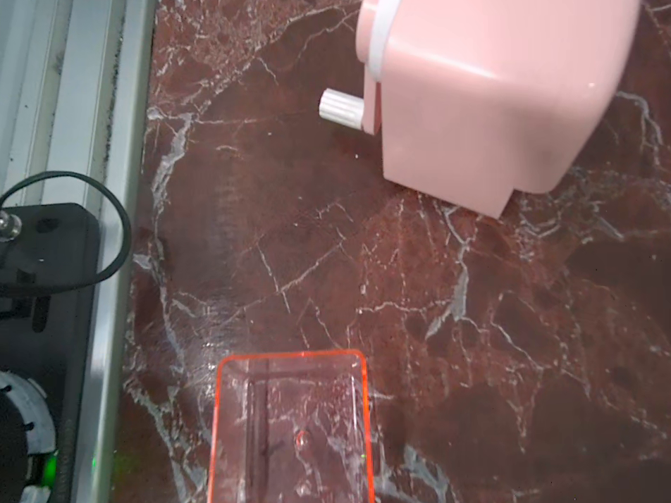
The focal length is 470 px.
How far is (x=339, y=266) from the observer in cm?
19.7

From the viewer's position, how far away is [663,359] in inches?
6.84

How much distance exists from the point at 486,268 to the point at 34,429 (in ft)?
0.58

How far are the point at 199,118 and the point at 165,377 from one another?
11.2 centimetres

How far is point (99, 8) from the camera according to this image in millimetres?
251

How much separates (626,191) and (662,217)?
0.053 feet

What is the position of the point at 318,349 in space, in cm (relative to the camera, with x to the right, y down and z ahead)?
(-0.7, 3.6, 18.6)

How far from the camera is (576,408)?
171 mm

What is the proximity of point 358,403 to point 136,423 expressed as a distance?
8.7 centimetres

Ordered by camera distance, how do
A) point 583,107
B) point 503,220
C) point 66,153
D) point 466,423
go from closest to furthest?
point 583,107, point 466,423, point 503,220, point 66,153

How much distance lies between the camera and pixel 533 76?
0.13 m

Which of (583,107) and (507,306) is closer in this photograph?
(583,107)

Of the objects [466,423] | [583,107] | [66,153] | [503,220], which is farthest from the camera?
[66,153]

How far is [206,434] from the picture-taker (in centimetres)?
18.0

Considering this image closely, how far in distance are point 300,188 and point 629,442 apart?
155mm

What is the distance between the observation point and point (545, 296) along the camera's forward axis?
0.607 ft

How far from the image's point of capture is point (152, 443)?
180 millimetres

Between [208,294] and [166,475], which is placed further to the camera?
[208,294]

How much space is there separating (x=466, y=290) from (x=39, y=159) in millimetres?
201

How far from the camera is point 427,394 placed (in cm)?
17.7

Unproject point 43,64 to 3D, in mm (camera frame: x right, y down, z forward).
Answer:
(-145, -86, 241)

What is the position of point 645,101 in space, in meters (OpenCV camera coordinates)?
(0.134, -0.060, 0.208)
